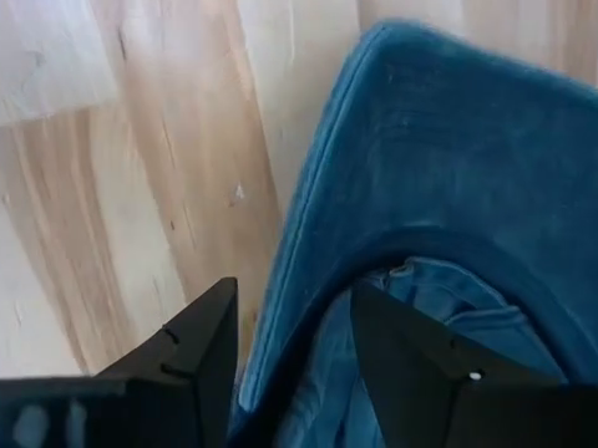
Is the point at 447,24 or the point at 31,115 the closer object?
the point at 31,115

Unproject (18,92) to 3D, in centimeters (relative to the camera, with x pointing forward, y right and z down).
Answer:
(11.3, -8.4, -3.9)

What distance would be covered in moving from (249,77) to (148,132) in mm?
40

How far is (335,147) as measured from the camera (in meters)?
0.14

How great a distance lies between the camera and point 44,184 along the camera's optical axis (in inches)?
4.79

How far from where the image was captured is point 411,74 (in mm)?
156

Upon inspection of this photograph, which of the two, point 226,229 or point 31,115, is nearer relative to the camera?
point 31,115

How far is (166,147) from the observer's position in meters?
0.14

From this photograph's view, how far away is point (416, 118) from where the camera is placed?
0.16 m

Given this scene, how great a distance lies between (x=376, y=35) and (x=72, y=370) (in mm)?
164

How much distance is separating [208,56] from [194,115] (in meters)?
0.02

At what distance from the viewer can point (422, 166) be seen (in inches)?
6.73

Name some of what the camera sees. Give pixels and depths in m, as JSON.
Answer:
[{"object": "blue hat", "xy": [460, 224], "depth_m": 0.182}]

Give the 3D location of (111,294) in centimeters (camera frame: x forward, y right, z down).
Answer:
(13.9, -6.8, 2.5)

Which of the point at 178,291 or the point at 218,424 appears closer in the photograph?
the point at 218,424

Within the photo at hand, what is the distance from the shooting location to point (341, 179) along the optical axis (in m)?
0.15

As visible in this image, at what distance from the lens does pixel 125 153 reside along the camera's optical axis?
13.0cm

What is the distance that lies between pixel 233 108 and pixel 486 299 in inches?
5.38
